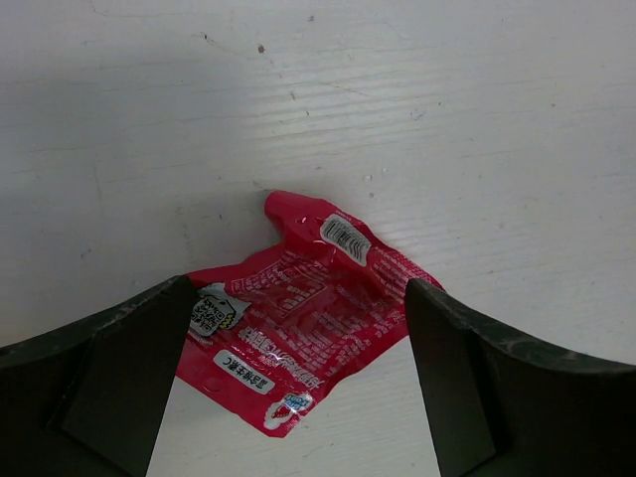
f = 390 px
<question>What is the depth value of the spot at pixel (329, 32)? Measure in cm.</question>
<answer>around 13.7cm</answer>
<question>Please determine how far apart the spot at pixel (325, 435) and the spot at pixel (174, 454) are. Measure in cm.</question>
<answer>around 7.0cm</answer>
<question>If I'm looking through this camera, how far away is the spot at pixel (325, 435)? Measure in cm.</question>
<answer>around 18.9cm</answer>
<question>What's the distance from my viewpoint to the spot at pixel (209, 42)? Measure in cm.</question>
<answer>around 12.9cm</answer>
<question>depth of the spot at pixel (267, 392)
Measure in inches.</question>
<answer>around 6.5in</answer>
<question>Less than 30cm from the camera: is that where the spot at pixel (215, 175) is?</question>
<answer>yes</answer>
